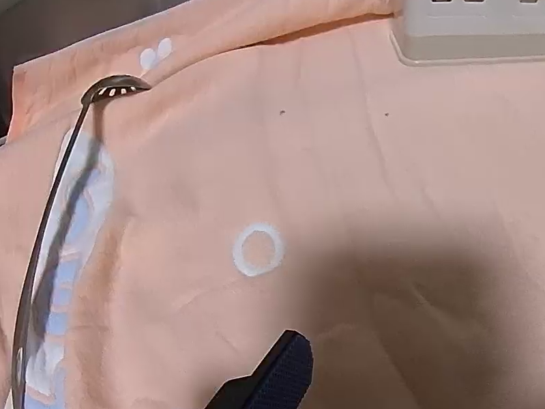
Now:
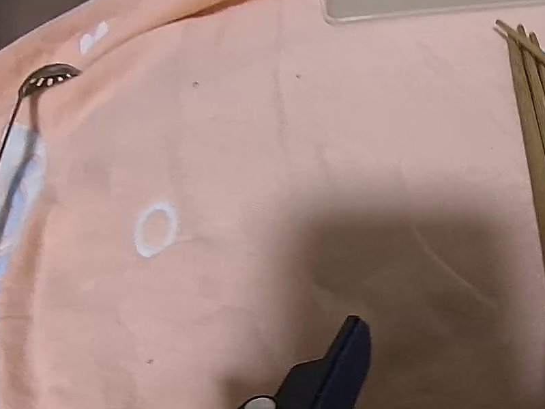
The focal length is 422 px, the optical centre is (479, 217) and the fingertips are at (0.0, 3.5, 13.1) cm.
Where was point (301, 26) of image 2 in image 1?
[379, 65]
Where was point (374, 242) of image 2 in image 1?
[482, 272]
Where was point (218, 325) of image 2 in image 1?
[337, 343]
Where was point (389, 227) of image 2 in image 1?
[495, 259]
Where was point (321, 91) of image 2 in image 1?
[412, 131]
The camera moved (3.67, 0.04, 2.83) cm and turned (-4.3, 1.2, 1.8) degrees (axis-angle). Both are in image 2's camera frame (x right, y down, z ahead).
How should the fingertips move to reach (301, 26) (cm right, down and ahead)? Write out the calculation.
Same point in image 1: (379, 65)
Lens distortion: too large to triangulate
Depth ≈ 23.8 cm
Right of the camera ≈ -11.6 cm
Down from the camera ≈ -12.5 cm
From the fingertips = (right, down, depth) − fingertips = (-11.6, -12.5, 23.8) − (0.0, 3.5, 13.1) = (-11.6, -16.0, 10.7) cm
If I closed now, would that point be between the fingertips? no
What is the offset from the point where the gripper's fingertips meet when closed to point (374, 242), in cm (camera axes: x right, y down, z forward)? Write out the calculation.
Same point in image 1: (482, 272)
Lens distortion: small
Without the rotation = (482, 272) rotated by (4.3, -1.2, -1.8) degrees = (474, 240)
Shift in x = 474 − 374 = 100 px
Pixels from centre = 474 − 479 = -5 px
Depth = (focal length × move right − pixels from centre × move ahead) ÷ shift = (422 × 3.67 − (-5) × 2.83) ÷ 100 = (1548.74 − (-14.15)) ÷ 100 = 1562.89 ÷ 100 = 15.6 cm
Right of the camera = (x − centre x) × depth ÷ focal length = (374 − 479) × 15.6 ÷ 422 = -3.9 cm
Down from the camera = (y − centre y) × depth ÷ focal length = (242 − 217) × 15.6 ÷ 422 = 0.9 cm
From the fingertips = (right, down, depth) − fingertips = (-3.9, 0.9, 15.6) − (0.0, 3.5, 13.1) = (-3.9, -2.6, 2.5) cm
If I closed now, would that point be between the fingertips? no
